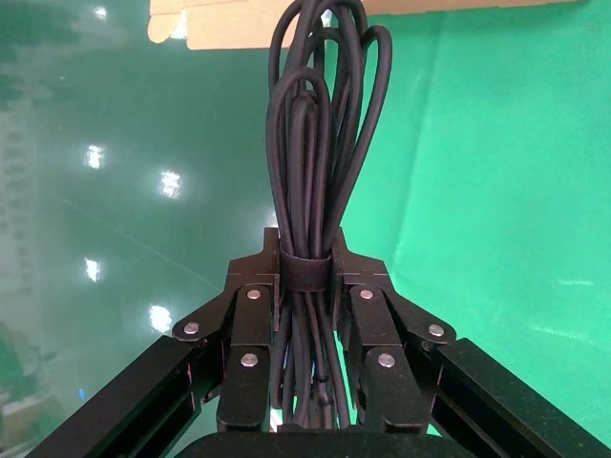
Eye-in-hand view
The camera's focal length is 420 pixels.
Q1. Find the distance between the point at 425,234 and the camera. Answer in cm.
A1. 36.8 cm or so.

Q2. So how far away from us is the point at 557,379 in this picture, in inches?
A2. It's about 12.9 in away.

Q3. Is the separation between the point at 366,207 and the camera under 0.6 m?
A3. yep

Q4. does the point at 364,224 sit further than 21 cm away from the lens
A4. yep

